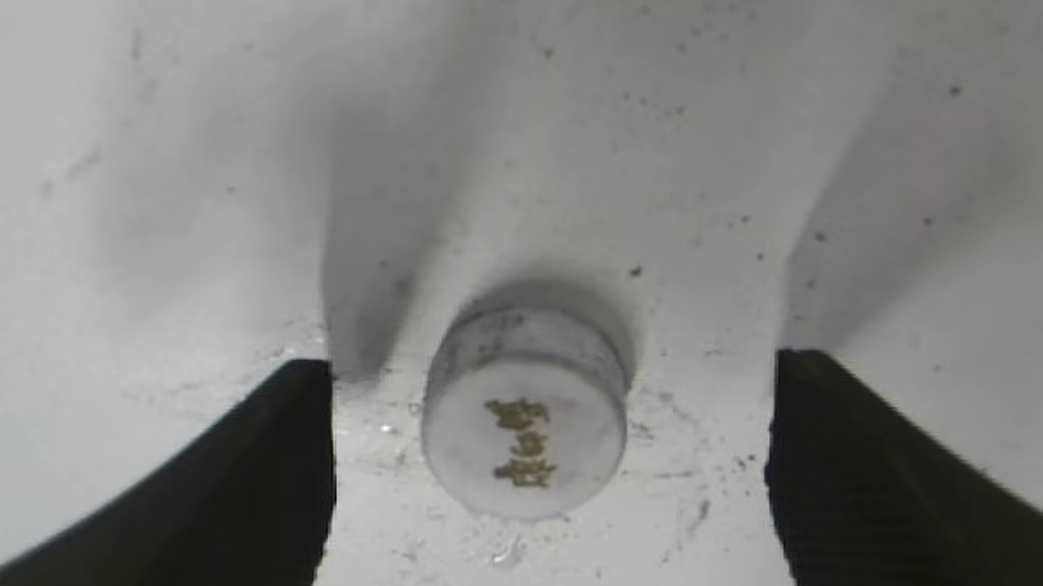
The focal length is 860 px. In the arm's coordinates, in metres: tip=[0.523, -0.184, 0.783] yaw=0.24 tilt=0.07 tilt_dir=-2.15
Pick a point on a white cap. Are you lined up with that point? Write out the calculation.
White cap: at (525, 434)
Where the gripper would land: (557, 420)
Error right in the picture: about -0.005 m
Error up in the picture: about 0.001 m
Picture right, in the arm's axes = (cos(yaw), sin(yaw)) = (cos(0.24), sin(0.24)) = (0.971, 0.238)
Picture up, in the arm's axes = (-sin(yaw), cos(yaw)) = (-0.238, 0.971)
Move = error right * picture right + error up * picture up = -0.005 * (0.971, 0.238) + 0.001 * (-0.238, 0.971) = (-0.005, 0.000) m
New position = tip + move = (0.523, -0.184) + (-0.005, 0.000) = (0.518, -0.184) m
Length of the move = sqrt((-0.005)^2 + 0.000^2) = 0.005 m
Lined up (within 0.02 m)? 0.005 < 0.02, so yes
